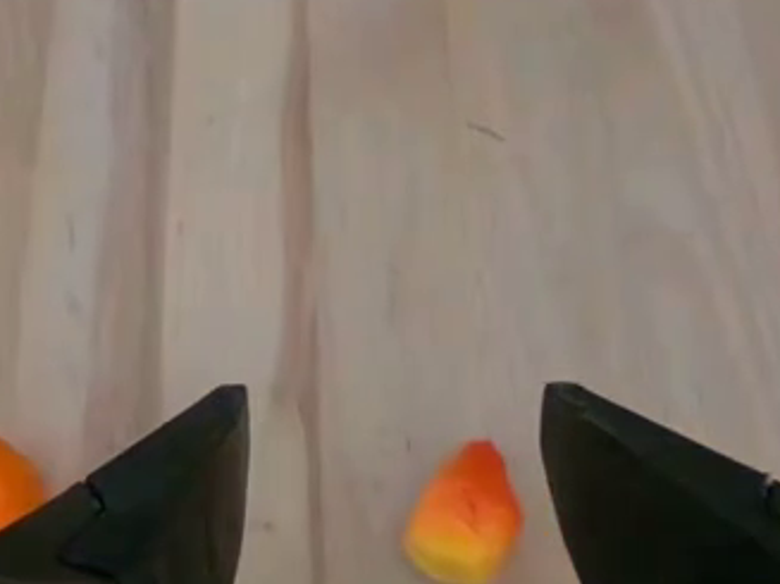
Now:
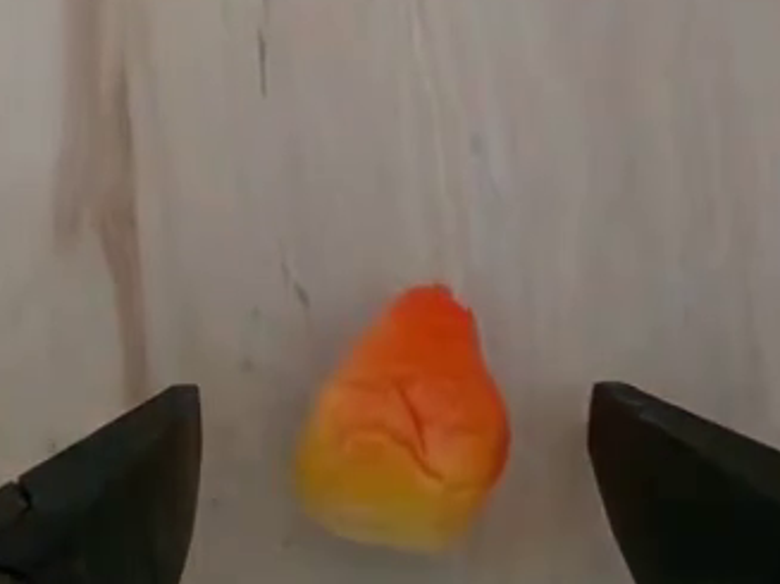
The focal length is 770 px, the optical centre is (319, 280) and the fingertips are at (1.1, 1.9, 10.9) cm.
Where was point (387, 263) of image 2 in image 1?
[456, 429]
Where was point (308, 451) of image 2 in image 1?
[416, 526]
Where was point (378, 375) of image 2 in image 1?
[452, 487]
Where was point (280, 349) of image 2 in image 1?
[396, 476]
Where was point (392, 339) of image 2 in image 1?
[459, 469]
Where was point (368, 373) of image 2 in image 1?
[447, 486]
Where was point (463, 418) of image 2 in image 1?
[497, 511]
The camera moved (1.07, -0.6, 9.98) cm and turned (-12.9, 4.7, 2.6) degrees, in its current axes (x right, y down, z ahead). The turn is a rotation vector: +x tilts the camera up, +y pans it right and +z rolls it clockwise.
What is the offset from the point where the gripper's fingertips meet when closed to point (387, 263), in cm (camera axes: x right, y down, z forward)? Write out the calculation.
In image 1: (456, 429)
Lens distortion: small, but the parallax is too slight for a reliable depth
Estimated depth ≈ 11.7 cm
Right of the camera = (x − centre x) × depth / focal length = (387 − 319) × 11.7 / 770 = 1.0 cm
Down from the camera = (y − centre y) × depth / focal length = (263 − 280) × 11.7 / 770 = -0.3 cm
From the fingertips = (right, down, depth) − fingertips = (1.0, -0.3, 11.7) − (1.1, 1.9, 10.9) = (-0.1, -2.2, 0.8) cm
Between the fingers? maybe
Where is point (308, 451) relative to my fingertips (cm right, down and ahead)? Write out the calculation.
In image 1: (416, 526)
Lens distortion: small
Corrected for the turn = (416, 526) rotated by (12.9, -4.7, -2.6) degrees = (356, 341)
Shift in y = 341 − 451 = -110 px
Pixels from centre = 341 − 280 = 61 px
Depth = (focal length × move down − pixels from centre × move ahead) / shift = (770 × (-0.6) − 61 × 9.98) / (-110) = (-462 − 608.78) / (-110) = -1070.78 / (-110) = 9.7 cm
Right of the camera = (x − centre x) × depth / focal length = (308 − 319) × 9.7 / 770 = -0.1 cm
Down from the camera = (y − centre y) × depth / focal length = (451 − 280) × 9.7 / 770 = 2.2 cm
From the fingertips = (right, down, depth) − fingertips = (-0.1, 2.2, 9.7) − (1.1, 1.9, 10.9) = (-1.2, 0.3, -1.2) cm
Between the fingers? yes
